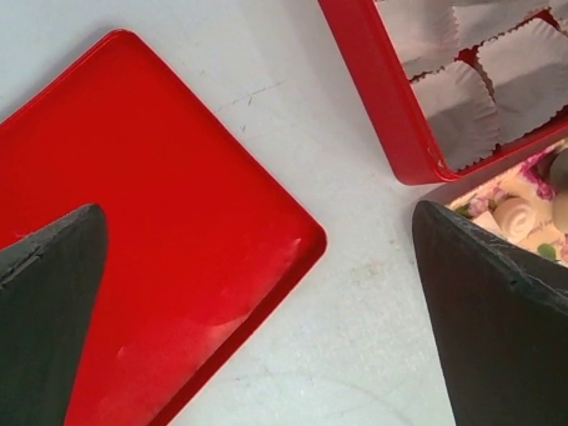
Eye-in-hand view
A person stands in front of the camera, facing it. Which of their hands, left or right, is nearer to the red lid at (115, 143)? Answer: right
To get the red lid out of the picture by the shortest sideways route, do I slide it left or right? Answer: left
